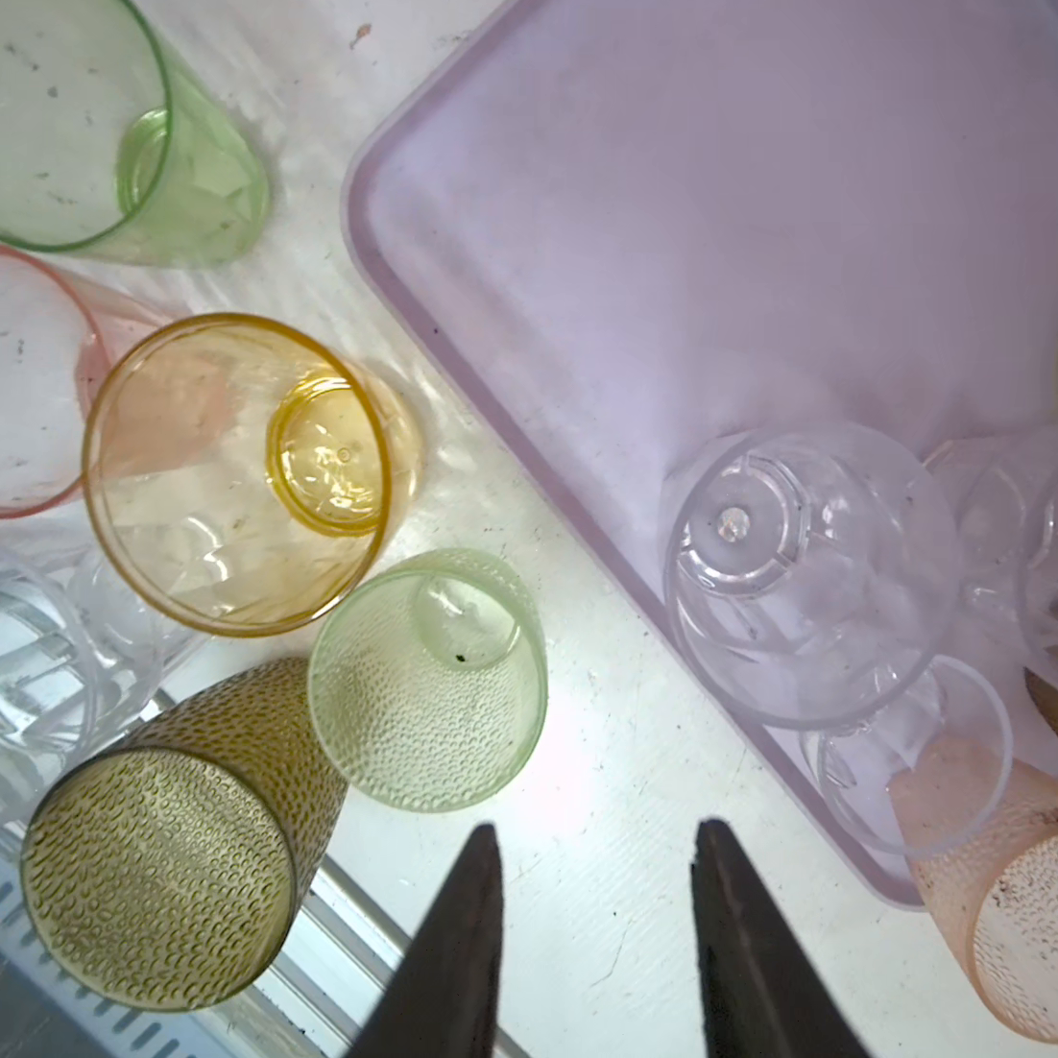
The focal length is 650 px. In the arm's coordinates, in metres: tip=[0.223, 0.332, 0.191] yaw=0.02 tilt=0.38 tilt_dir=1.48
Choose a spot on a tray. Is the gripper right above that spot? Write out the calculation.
Tray: pixel (763, 182)
Where the gripper would land: (583, 580)
Gap right in the image ~ 0.071 m
Gap up in the image ~ 0.150 m
Image right, in the arm's axes = (cos(yaw), sin(yaw)) = (cos(0.02), sin(0.02)) = (1.000, 0.020)
Image up, in the arm's axes = (-sin(yaw), cos(yaw)) = (-0.020, 1.000)
Move = gap right * image right + gap up * image up = 0.071 * (1.000, 0.020) + 0.150 * (-0.020, 1.000) = (0.068, 0.151) m
Goal = tip + move = (0.223, 0.332) + (0.068, 0.151) = (0.291, 0.483) m
Length of the move = sqrt(0.068**2 + 0.151**2) = 0.166 m
Lined up (within 0.02 m)? 0.166 >= 0.02, so no
